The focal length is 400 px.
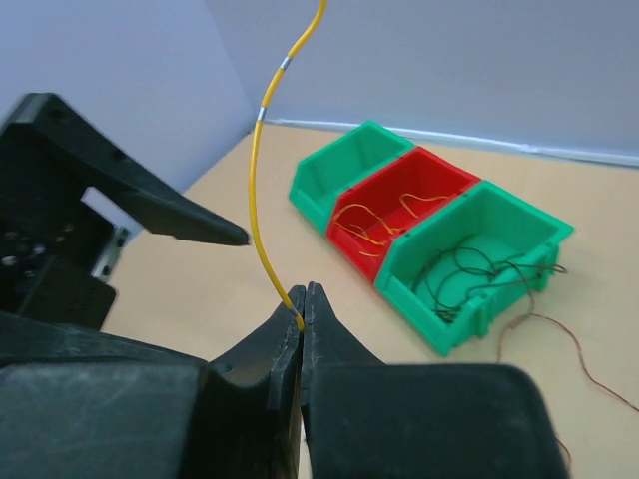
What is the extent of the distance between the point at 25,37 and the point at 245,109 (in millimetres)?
443

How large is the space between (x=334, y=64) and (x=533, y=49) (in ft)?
1.112

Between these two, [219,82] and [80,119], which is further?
[219,82]

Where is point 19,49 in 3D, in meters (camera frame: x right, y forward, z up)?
(-0.453, 0.585, 0.289)

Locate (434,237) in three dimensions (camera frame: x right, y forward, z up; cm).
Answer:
(13.5, 46.9, 0.6)

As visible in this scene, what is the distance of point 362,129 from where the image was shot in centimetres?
62.6

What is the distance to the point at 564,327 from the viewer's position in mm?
407

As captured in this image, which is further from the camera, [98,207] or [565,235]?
[98,207]

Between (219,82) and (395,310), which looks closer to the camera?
(395,310)

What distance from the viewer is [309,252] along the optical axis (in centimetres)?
58.6

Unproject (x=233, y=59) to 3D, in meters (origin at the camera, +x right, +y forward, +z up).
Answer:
(-0.195, 0.868, 0.406)

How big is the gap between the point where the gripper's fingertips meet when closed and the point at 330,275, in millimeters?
397

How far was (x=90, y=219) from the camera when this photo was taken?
0.747 feet

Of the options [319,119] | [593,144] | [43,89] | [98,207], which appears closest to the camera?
[593,144]

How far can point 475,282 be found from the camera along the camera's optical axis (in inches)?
18.45

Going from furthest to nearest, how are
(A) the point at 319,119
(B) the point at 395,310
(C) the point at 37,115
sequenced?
(A) the point at 319,119 > (B) the point at 395,310 > (C) the point at 37,115

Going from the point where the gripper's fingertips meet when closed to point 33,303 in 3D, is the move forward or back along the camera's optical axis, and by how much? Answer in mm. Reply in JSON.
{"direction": "forward", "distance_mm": 38}

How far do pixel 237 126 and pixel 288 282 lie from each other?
20.92 inches

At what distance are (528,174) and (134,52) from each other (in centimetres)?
70.3

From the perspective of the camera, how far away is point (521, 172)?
1.903 ft

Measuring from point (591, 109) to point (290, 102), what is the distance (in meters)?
0.572

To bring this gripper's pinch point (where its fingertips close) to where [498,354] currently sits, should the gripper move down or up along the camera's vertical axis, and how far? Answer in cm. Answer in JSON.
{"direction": "down", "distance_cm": 9.8}

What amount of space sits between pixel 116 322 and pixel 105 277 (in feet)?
1.381

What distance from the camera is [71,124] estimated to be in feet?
0.634

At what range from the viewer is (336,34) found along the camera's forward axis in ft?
2.221

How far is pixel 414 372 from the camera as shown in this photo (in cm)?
3.3

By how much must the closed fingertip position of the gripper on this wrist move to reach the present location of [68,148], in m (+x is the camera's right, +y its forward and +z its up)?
(-0.118, 0.041, 0.065)
